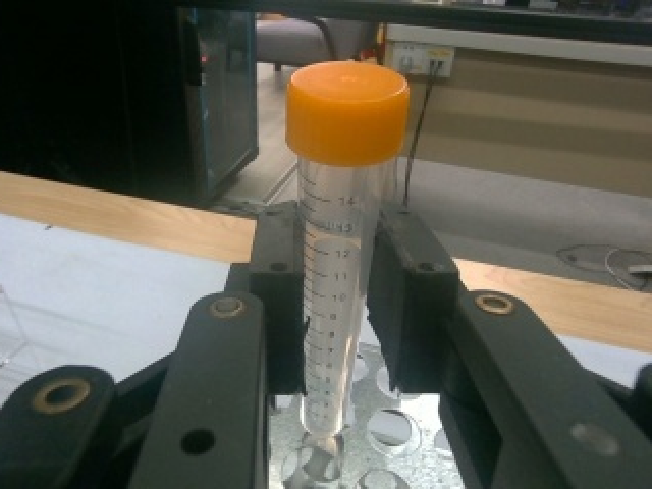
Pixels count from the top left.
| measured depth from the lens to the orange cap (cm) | 6.2 |
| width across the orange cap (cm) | 1.8 |
